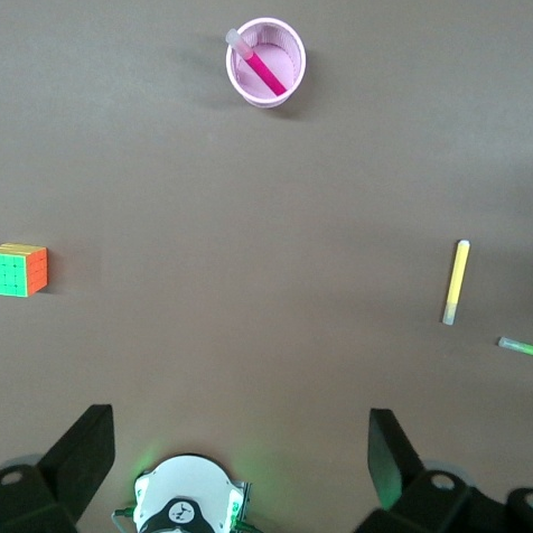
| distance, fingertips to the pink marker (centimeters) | 43.5 |
